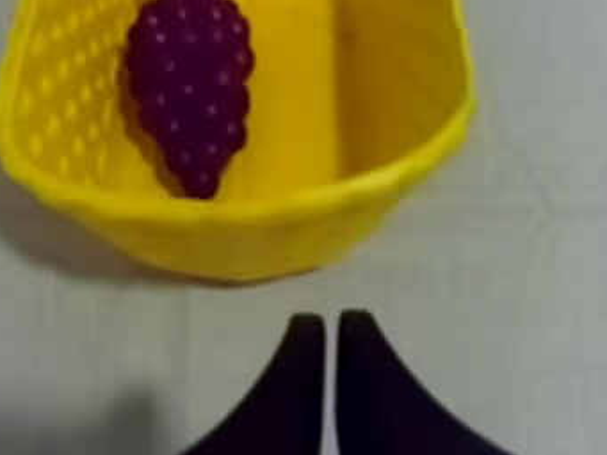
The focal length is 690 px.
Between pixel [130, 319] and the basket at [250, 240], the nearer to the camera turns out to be the basket at [250, 240].
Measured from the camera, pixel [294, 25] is 400 millimetres away.
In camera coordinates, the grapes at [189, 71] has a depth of 334 millimetres.
